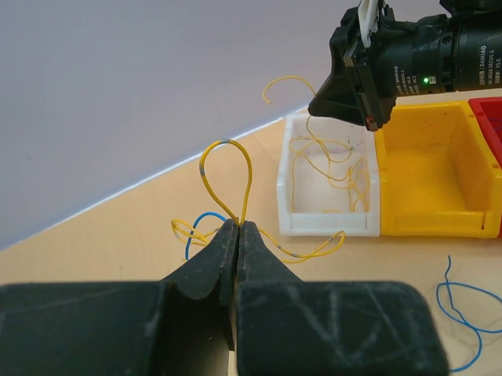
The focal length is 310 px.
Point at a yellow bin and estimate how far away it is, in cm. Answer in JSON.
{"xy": [438, 166], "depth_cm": 43.8}
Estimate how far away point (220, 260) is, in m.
0.093
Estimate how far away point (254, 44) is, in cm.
48.9
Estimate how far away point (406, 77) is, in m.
0.250
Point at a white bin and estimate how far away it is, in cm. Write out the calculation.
Position in the image: (314, 217)
Endpoints: (278, 175), (378, 175)
Span in pixels = 378 - 278 = 100 px
Physical span ≈ 12.1 cm
Distance = focal length * physical span / span in pixels = 310 * 12.1 / 100 = 37.5 cm
